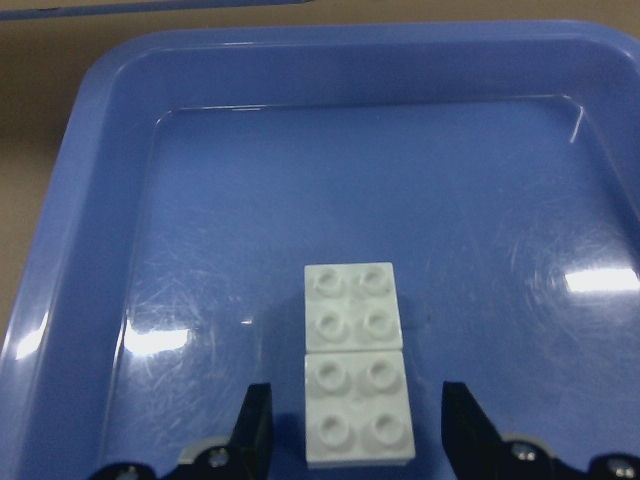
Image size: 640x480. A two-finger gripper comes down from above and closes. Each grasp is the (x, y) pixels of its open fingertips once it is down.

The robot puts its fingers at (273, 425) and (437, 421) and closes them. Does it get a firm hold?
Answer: Yes

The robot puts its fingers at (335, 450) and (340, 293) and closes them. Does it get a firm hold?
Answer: No

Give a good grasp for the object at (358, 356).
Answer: [[277, 367], [428, 362]]

